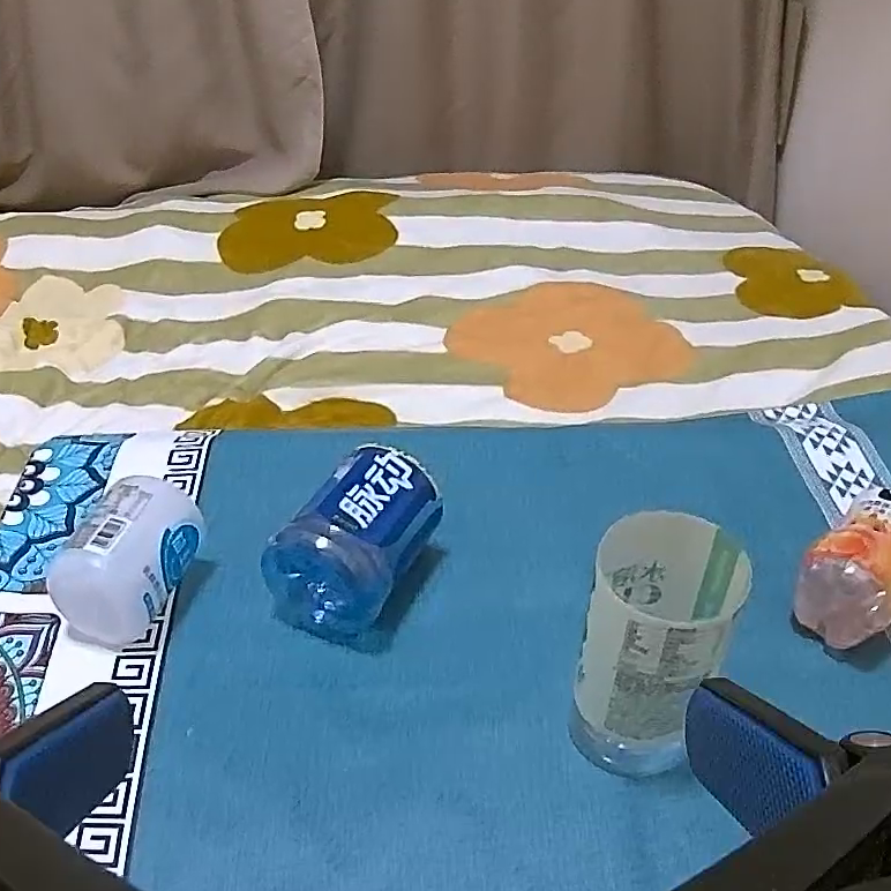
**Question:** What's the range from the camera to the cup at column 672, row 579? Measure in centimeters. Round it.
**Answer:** Depth: 35 centimeters.

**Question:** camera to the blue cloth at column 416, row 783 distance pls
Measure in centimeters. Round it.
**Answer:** Its depth is about 37 centimeters.

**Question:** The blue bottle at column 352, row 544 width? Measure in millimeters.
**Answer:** Around 59 millimeters, I'd say.

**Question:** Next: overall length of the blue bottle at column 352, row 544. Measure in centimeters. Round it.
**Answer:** It comes to about 10 centimeters.

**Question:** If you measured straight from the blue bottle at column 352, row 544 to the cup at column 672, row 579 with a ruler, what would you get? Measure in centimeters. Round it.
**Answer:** Somewhere around 15 centimeters.

